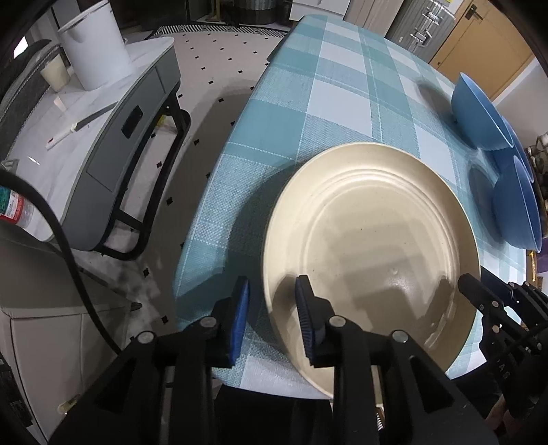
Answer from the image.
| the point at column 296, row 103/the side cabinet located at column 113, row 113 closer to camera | the point at column 296, row 103 |
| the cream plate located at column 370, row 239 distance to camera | 14.8 centimeters |
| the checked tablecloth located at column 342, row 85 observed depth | 20.7 centimeters |
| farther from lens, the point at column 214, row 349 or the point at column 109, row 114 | the point at column 109, row 114 |
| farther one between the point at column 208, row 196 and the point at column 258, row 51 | the point at column 258, row 51 |
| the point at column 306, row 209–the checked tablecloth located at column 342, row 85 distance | 18.6 centimeters |
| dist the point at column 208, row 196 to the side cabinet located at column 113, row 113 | 34.0 centimeters |
